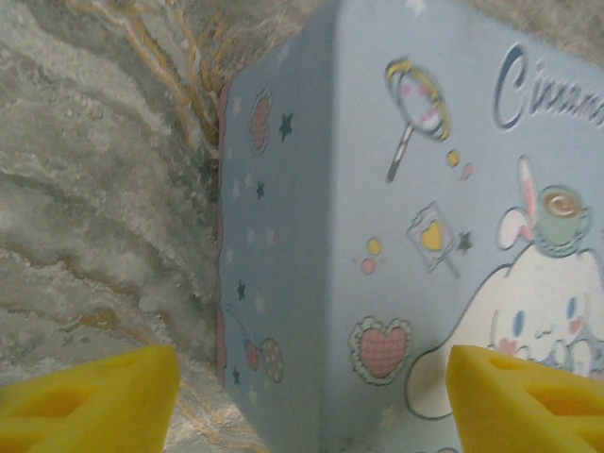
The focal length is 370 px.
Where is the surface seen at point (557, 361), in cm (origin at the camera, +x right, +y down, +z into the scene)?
(8.5, 4.5, 12.1)

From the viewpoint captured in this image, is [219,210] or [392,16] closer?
[392,16]

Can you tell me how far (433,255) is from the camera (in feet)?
0.29

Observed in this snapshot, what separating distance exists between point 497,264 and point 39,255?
133 millimetres

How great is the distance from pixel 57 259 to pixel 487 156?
0.415ft

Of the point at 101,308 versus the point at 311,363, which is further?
the point at 101,308

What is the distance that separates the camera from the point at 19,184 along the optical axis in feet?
0.35

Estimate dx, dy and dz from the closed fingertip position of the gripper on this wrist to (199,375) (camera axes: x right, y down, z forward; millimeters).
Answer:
(-40, 22, 48)

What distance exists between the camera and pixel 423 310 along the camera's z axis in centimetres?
8.8

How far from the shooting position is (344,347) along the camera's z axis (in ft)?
0.25

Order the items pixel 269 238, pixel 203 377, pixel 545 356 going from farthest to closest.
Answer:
pixel 203 377
pixel 545 356
pixel 269 238

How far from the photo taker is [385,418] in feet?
0.28

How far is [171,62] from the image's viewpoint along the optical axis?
12.4cm

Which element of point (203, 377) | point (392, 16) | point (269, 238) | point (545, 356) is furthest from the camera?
point (203, 377)

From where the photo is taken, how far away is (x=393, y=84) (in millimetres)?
76

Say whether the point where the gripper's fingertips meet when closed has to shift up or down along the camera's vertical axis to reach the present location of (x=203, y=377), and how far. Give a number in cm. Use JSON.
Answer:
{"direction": "down", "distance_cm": 2.3}

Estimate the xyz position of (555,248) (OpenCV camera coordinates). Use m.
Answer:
(0.078, 0.007, 0.112)

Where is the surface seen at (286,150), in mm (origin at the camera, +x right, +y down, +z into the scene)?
(-3, -18, 88)

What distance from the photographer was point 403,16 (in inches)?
2.96

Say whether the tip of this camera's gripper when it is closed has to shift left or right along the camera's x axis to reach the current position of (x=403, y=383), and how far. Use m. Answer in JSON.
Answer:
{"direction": "right", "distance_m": 0.023}

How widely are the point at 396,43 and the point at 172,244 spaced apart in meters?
0.10

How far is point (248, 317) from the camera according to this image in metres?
0.11

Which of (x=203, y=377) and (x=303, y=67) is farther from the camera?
(x=203, y=377)

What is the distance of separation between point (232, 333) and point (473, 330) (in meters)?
0.07

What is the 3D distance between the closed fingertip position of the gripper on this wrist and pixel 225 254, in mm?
51

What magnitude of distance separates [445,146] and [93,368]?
91 mm

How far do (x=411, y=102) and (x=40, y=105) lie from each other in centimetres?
10.3
